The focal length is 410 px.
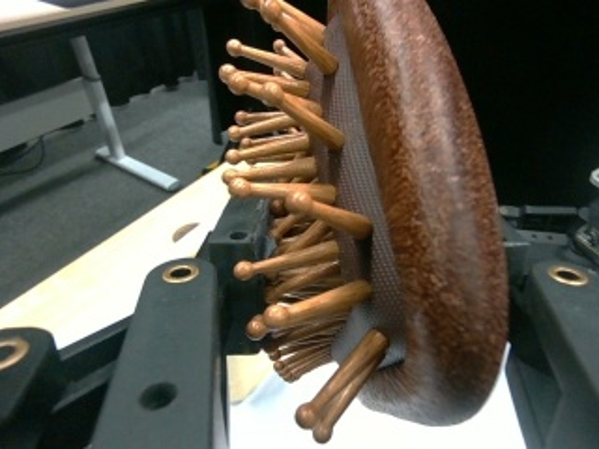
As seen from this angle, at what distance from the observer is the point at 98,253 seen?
517 millimetres

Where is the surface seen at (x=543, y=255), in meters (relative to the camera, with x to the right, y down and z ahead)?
(0.167, 0.021, 0.267)

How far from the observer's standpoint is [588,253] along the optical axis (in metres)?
0.257

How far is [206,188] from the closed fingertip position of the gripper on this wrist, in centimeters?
54.2

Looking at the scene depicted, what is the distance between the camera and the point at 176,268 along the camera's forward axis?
0.257ft

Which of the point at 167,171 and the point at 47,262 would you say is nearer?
the point at 47,262

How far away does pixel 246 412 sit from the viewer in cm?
34.3

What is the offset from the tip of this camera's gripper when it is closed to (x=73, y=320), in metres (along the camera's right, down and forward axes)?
(-0.244, 0.096, 0.312)

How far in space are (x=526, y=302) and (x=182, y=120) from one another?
2.277 meters

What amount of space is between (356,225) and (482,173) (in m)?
0.025

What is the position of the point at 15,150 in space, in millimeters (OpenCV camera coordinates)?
(-1325, -347, 1965)

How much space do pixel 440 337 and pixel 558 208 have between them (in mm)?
280

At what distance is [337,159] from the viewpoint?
8.7cm

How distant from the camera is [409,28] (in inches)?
2.61

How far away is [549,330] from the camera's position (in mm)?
65

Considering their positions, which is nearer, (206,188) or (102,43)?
(206,188)

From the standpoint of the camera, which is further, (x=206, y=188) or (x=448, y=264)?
(x=206, y=188)

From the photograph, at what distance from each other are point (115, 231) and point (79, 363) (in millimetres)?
1586

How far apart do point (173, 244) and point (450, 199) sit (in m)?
0.486

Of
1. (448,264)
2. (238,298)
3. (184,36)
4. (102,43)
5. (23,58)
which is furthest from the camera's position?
(184,36)

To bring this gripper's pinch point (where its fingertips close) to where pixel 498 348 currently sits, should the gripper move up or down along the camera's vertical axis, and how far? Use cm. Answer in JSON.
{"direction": "down", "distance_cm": 1.8}

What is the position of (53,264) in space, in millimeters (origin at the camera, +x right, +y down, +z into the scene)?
(-824, 135, 1403)

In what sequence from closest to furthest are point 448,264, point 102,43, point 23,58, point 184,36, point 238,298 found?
point 448,264 < point 238,298 < point 23,58 < point 102,43 < point 184,36

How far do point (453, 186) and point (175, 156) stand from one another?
77.02 inches

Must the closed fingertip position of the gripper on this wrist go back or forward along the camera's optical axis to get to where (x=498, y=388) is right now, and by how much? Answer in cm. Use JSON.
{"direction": "forward", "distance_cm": 24.1}

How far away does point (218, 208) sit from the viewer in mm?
585

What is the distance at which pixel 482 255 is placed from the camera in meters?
0.060
